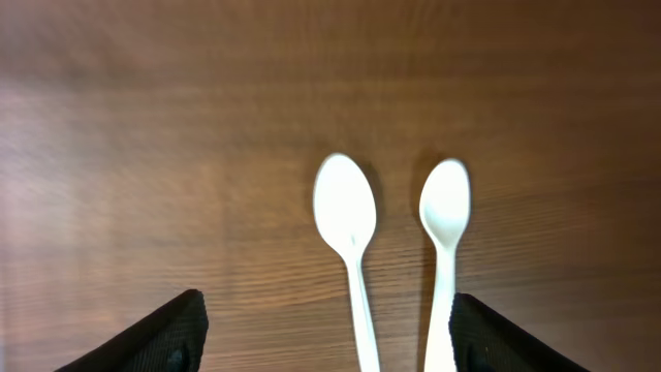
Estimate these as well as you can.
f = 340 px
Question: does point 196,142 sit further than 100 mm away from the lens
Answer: yes

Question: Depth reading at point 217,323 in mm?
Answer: 214

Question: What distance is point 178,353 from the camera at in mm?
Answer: 79

